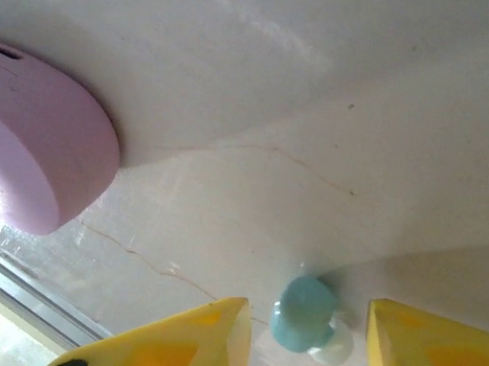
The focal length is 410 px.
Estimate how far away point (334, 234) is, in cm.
9.5
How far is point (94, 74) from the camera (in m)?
0.10
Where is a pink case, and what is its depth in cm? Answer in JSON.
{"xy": [32, 139], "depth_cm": 8.5}
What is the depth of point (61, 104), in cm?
9.2
